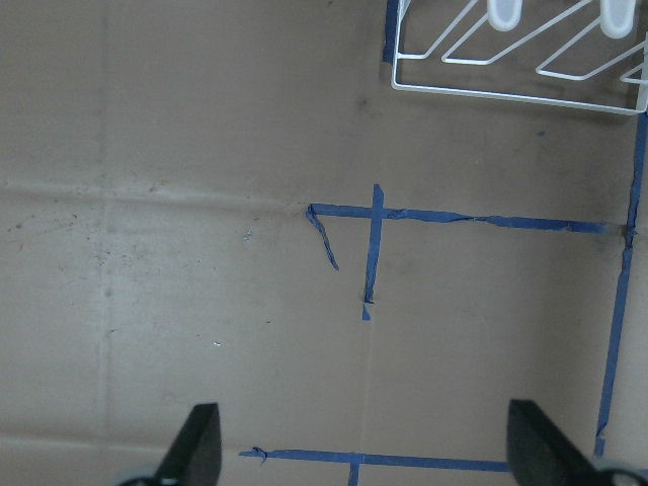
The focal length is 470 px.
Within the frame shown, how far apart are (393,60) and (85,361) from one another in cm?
40.1

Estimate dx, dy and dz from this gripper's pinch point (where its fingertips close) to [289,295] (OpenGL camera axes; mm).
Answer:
(-47, 9, -283)

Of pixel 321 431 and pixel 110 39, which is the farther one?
pixel 321 431

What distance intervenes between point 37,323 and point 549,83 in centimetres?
52.3

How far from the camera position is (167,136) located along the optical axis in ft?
1.401

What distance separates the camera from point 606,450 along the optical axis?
0.463 meters

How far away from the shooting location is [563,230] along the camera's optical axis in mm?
440

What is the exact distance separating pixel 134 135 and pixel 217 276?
0.488 ft

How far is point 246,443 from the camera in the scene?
459mm

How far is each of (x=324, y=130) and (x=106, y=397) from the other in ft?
1.076

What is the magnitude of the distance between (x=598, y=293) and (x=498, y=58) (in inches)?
9.38

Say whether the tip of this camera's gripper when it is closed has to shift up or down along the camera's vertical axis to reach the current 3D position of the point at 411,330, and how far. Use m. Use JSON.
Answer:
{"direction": "down", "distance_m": 0.026}

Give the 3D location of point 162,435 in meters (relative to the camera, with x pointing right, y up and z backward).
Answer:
(-0.159, -0.187, -0.457)

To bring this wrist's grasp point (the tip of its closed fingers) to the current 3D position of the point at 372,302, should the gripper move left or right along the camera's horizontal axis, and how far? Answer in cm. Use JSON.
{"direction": "right", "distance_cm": 3.2}

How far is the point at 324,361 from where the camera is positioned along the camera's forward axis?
1.478 ft

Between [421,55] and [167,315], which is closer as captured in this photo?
[421,55]

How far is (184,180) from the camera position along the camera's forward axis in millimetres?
431

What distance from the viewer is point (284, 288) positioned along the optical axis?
44.3cm

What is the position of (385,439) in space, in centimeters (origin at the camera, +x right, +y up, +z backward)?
(5.8, -19.2, -45.9)

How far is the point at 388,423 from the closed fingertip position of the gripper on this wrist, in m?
0.324

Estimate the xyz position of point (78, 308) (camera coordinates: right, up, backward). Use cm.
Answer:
(-23.3, -6.1, -44.3)

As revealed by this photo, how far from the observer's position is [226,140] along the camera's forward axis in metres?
0.428

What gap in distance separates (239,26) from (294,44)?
0.166 ft

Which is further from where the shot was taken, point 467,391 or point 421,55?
point 467,391

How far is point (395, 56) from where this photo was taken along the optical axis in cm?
41.8
